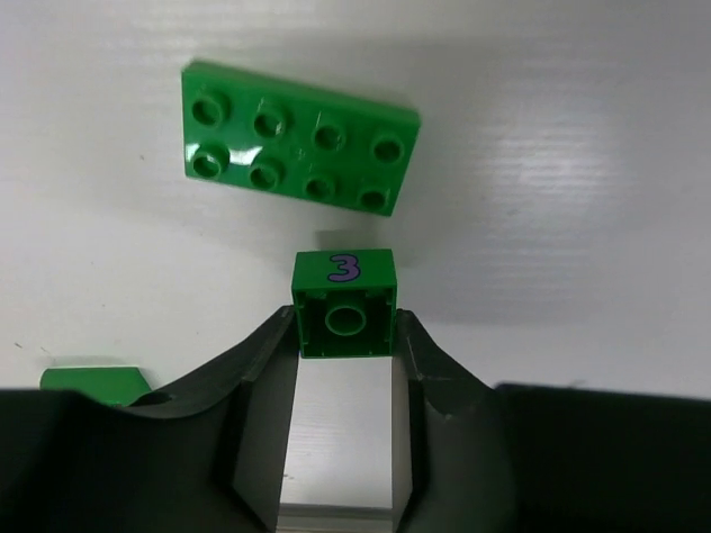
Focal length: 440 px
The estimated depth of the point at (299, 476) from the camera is 0.283 m.
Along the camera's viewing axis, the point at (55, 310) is 0.186 m out.
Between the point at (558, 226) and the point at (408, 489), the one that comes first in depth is the point at (408, 489).
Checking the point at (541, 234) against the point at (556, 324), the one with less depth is the point at (541, 234).
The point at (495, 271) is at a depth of 0.161 m.
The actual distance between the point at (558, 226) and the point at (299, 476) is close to 0.227 m.
